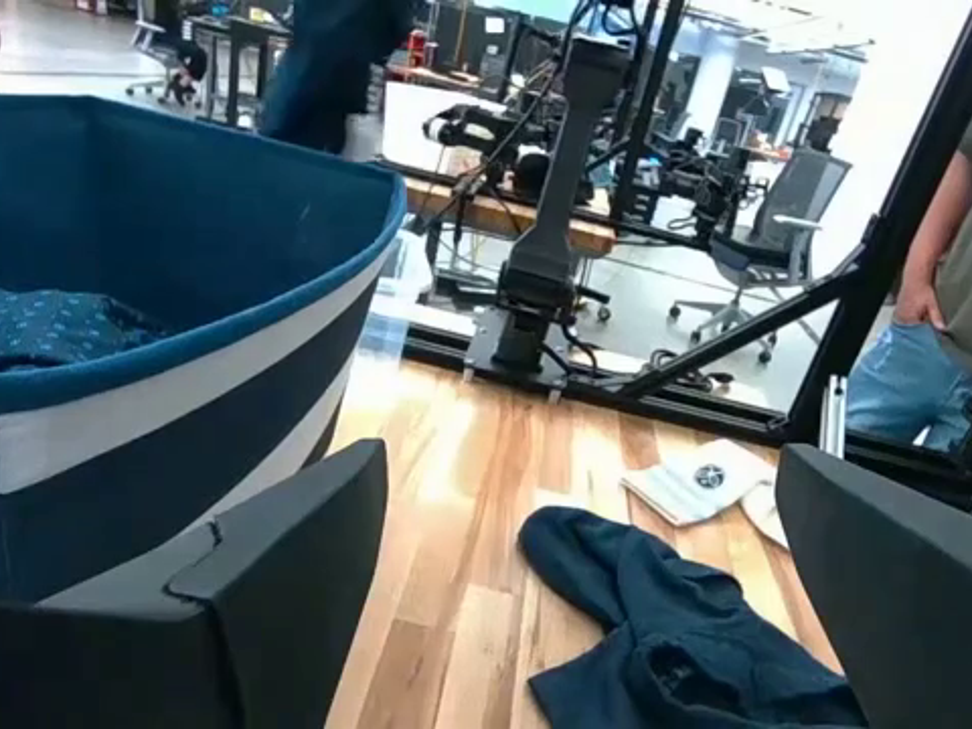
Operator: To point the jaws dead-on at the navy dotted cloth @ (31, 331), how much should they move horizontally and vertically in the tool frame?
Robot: left: 263 mm and down: 38 mm
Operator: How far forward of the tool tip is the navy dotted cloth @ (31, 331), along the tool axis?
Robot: roughly 221 mm
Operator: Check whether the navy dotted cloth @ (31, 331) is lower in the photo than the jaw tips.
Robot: no
